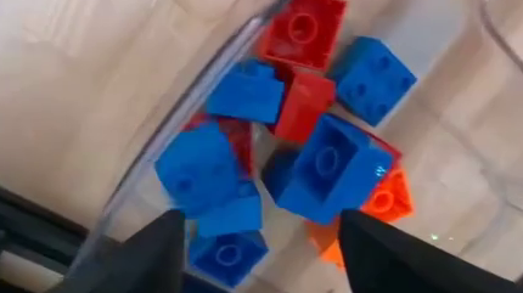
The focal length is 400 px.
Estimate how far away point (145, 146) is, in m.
0.21
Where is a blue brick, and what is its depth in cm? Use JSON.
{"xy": [320, 180], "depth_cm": 17.5}
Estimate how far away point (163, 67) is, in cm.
19.6
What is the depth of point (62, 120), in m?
0.20
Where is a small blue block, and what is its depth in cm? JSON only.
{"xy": [247, 96], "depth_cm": 16.8}
